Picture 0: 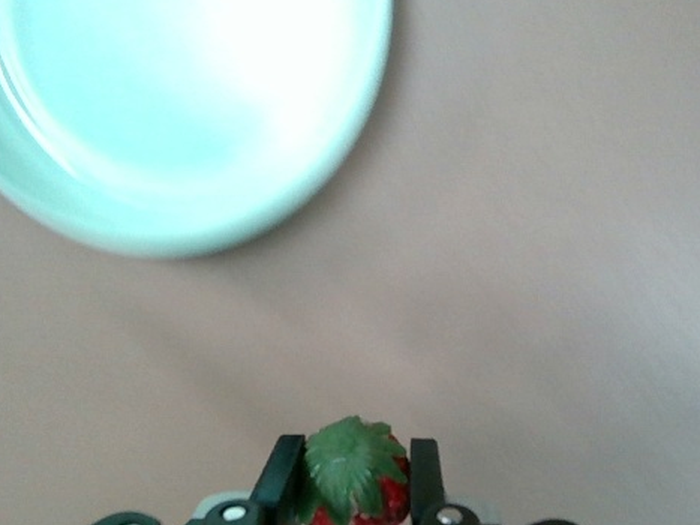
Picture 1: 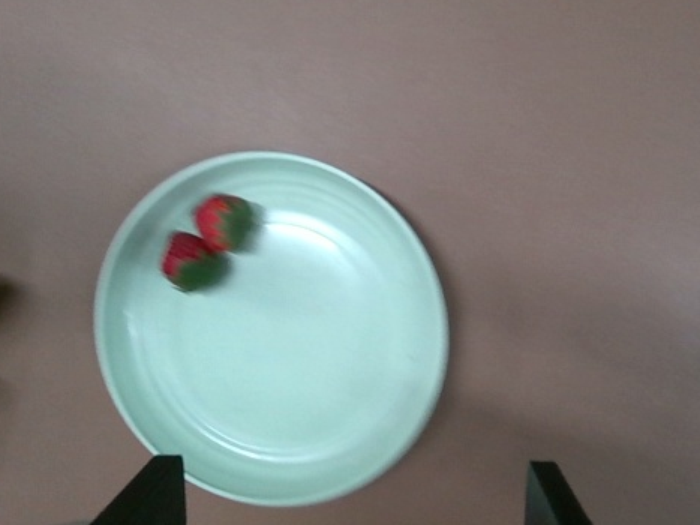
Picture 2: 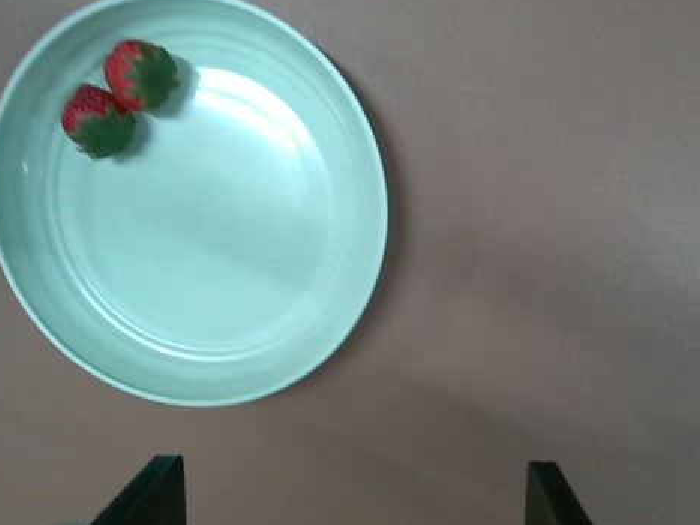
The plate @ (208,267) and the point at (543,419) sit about 19.3 cm from each other.
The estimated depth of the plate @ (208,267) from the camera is 30.9 cm.
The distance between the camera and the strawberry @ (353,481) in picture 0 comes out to 13.6 cm.
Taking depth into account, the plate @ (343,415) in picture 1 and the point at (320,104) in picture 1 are 18.1 cm apart.
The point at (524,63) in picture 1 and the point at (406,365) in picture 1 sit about 17.9 cm from each other.
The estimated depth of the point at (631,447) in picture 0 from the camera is 25.2 cm.
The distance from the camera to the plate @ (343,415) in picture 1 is 34.1 cm.
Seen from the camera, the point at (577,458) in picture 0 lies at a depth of 25.8 cm.
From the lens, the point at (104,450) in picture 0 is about 29.9 cm away.
